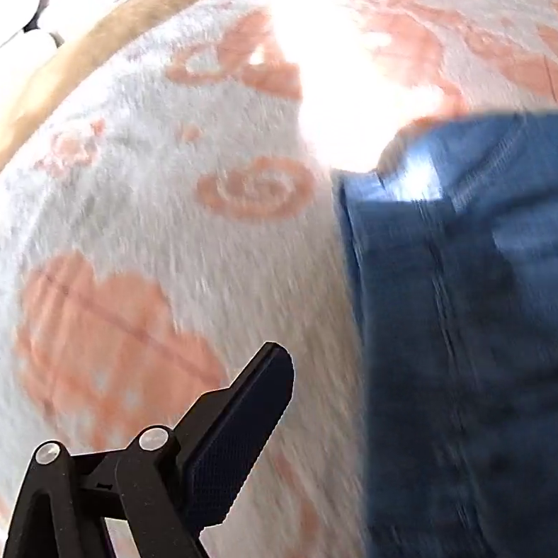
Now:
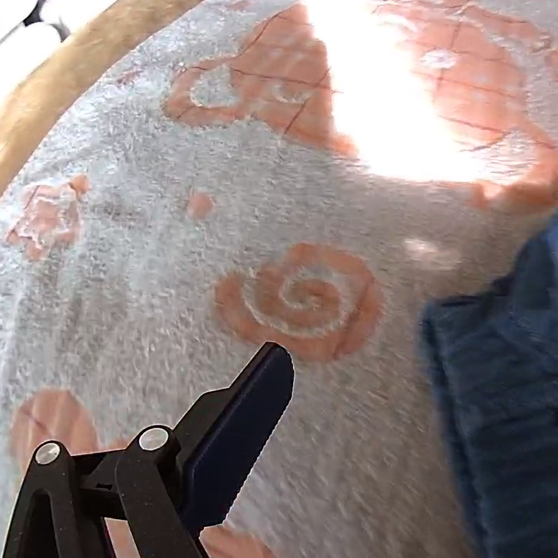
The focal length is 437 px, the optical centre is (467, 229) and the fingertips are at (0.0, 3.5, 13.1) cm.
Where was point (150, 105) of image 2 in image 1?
[154, 73]
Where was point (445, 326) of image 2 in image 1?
[353, 192]
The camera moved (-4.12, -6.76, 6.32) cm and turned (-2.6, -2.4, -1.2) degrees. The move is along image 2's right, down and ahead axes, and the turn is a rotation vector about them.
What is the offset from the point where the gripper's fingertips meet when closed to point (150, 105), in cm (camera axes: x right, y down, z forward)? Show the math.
Same point in image 1: (154, 73)
Lens distortion: too large to triangulate
Depth ≈ 21.9 cm
Right of the camera ≈ -20.5 cm
Down from the camera ≈ -8.0 cm
From the fingertips = (right, down, depth) − fingertips = (-20.5, -8.0, 21.9) − (0.0, 3.5, 13.1) = (-20.5, -11.5, 8.8) cm
Would the fingertips close on that exact spot? no
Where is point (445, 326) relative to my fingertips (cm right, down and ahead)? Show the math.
Same point in image 1: (353, 192)
Lens distortion: small
With the camera's turn undone = (353, 192) rotated by (2.6, 2.4, 1.2) degrees = (373, 170)
Disparity in y = 170 − 326 = -156 px
Pixels from centre = 170 − 229 = -59 px
Depth = (focal length × move down − pixels from centre × move ahead) ÷ disparity = (437 × (-6.76) − (-59) × 6.32) ÷ (-156) = (-2954.12 − (-372.88)) ÷ (-156) = -2581.24 ÷ (-156) = 16.5 cm
Right of the camera = (x − centre x) × depth ÷ focal length = (445 − 467) × 16.5 ÷ 437 = -0.8 cm
Down from the camera = (y − centre y) × depth ÷ focal length = (326 − 229) × 16.5 ÷ 437 = 3.7 cm
From the fingertips = (right, down, depth) − fingertips = (-0.8, 3.7, 16.5) − (0.0, 3.5, 13.1) = (-0.8, 0.2, 3.4) cm
Would the fingertips close on that exact spot? no
